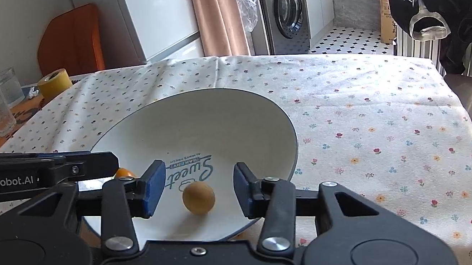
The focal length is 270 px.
the round tan-brown fruit_width - 26 mm.
dist the plate at pixel [226, 117] to the round tan-brown fruit at pixel [198, 198] - 114 mm.
depth at the plate - 289 mm.
depth of the round tan-brown fruit - 195 mm.
